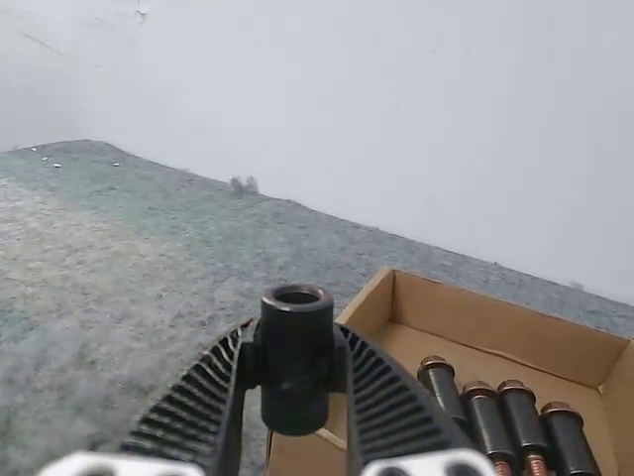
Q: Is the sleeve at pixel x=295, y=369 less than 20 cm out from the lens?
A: Yep
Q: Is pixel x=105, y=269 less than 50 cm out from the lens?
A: Yep
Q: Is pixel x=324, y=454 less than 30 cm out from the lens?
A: Yep
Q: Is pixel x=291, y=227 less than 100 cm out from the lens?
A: Yep
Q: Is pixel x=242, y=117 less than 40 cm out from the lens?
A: Nope
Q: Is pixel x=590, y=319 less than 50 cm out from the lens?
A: Yep
